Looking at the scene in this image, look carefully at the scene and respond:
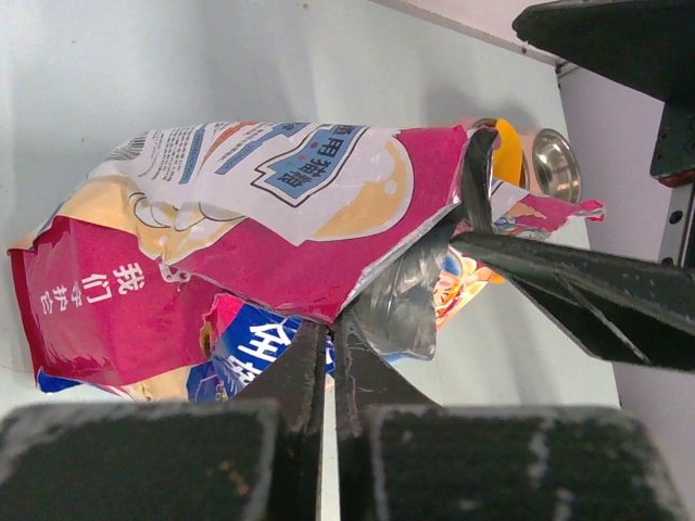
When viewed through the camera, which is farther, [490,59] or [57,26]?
[490,59]

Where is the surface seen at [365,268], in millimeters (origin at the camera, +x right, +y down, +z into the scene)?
(5, 2, 142)

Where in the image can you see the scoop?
(508,147)

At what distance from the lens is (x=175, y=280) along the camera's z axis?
26.4cm

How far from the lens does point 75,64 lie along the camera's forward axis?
1.236ft

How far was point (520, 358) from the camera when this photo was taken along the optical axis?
67.0 centimetres

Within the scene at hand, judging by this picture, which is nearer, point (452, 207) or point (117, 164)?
point (452, 207)

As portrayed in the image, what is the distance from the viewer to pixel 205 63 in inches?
17.63

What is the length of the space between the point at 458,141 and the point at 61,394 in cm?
33.2

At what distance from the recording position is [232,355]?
0.858 feet

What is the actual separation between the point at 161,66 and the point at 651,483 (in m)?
0.47

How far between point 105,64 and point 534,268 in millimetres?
395

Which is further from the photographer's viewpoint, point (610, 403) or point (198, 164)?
point (610, 403)

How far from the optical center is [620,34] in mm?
174

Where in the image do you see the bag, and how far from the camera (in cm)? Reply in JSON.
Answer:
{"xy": [245, 228], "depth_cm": 18.3}

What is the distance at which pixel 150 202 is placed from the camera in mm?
238

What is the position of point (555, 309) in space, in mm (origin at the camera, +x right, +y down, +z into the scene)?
(79, 19, 178)

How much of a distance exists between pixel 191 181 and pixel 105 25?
274 mm

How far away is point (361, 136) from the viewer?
0.19m
